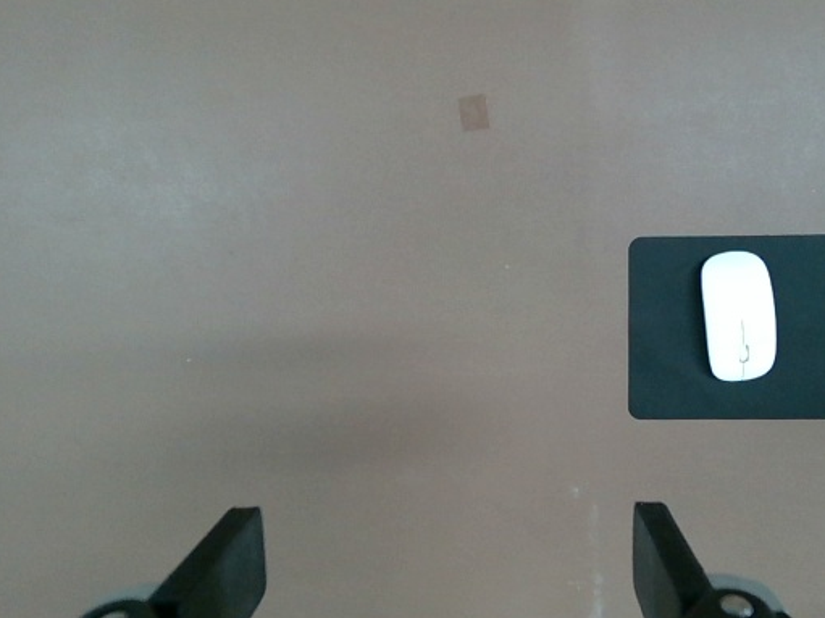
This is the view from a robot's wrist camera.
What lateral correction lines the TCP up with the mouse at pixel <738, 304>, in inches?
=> right: 8.6 in
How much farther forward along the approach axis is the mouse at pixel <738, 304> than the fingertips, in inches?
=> 14.5 in
